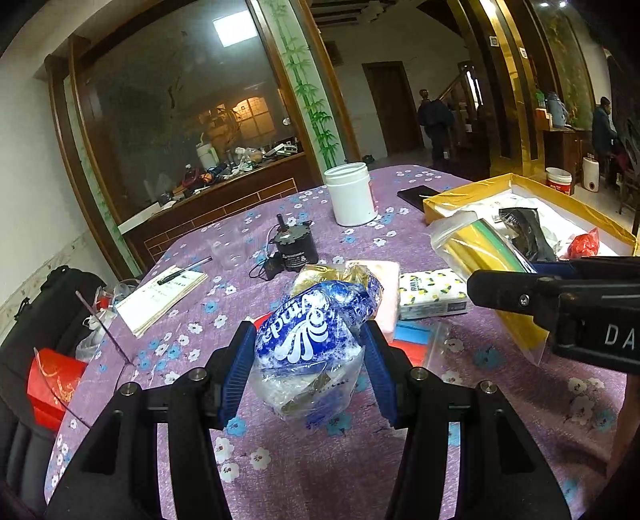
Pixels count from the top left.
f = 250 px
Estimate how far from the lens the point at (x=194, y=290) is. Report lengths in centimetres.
around 42.7 cm
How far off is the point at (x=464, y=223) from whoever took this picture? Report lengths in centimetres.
around 12.1 cm
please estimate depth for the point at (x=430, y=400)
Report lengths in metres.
around 0.061 m
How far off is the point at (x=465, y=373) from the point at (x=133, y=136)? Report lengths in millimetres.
around 1786 mm
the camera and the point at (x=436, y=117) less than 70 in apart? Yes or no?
no
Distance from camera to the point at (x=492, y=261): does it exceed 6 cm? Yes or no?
yes
